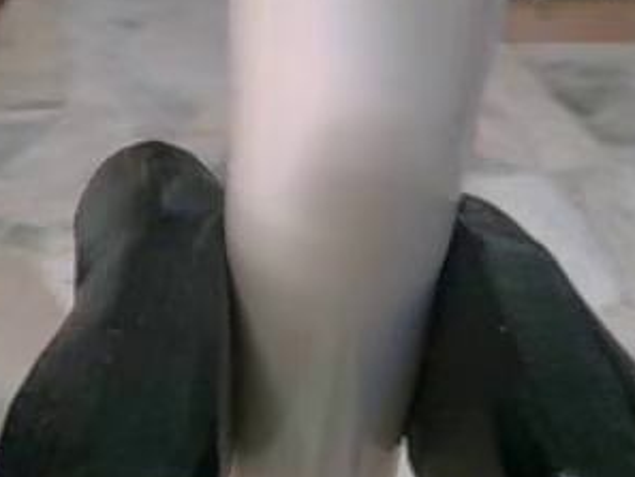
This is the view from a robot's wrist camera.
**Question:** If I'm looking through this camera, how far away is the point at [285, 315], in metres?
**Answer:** 0.078 m

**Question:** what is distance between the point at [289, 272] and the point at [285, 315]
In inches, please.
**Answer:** 0.2 in

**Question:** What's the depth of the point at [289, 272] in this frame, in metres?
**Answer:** 0.075 m

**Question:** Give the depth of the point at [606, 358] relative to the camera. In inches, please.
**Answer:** 2.8 in

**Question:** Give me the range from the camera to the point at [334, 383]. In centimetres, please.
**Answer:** 8.4 cm

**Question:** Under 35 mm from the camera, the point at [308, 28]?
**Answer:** No

